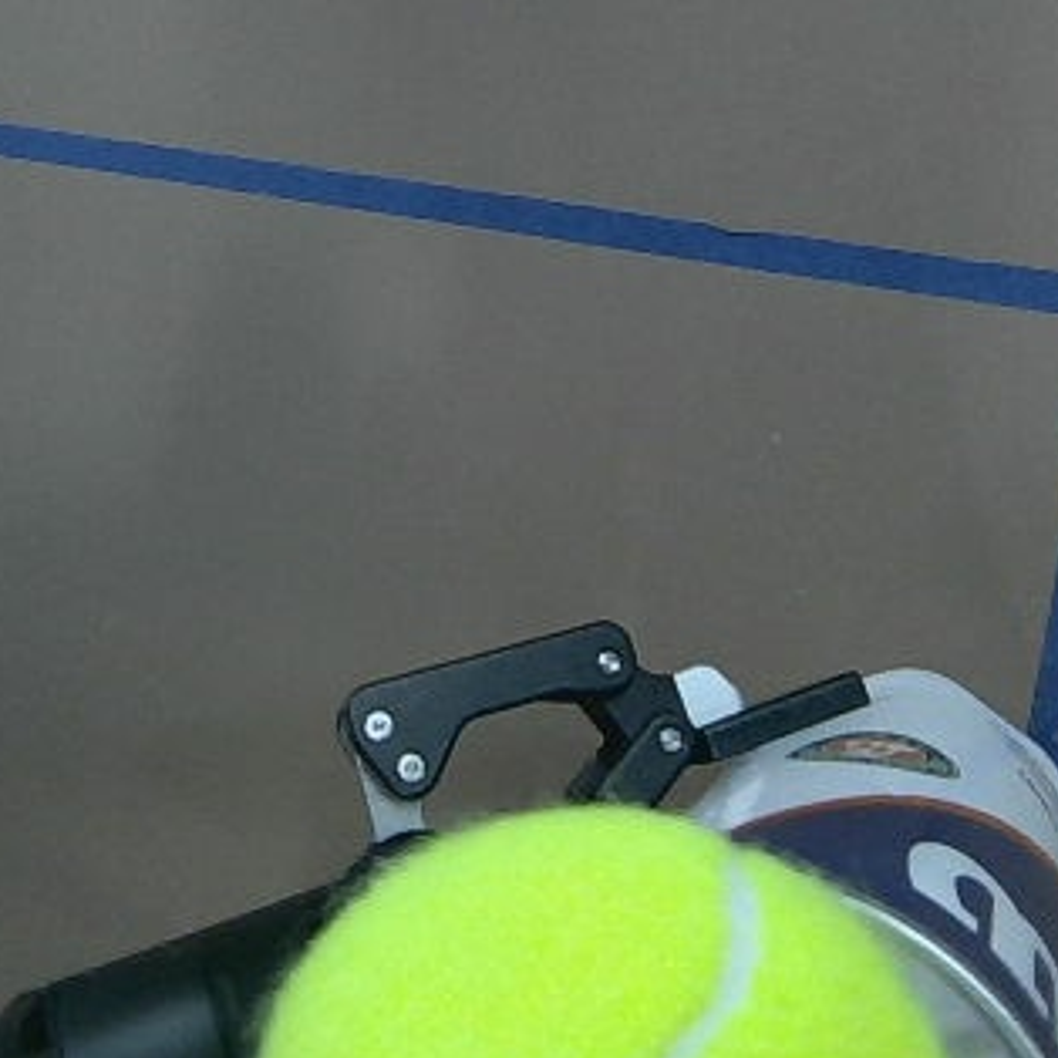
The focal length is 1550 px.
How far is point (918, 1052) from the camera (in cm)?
15.5
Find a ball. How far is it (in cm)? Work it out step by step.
Pixel: (564, 978)
Edge pixels: (284, 980), (901, 980)
Apparent size = 901 - 284 = 617 px
Physical size ≈ 6.4 cm
Depth = focal length · physical size / apparent size = 1550 · 6.4 / 617 = 16.1 cm
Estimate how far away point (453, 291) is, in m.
0.429
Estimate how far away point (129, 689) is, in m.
0.460
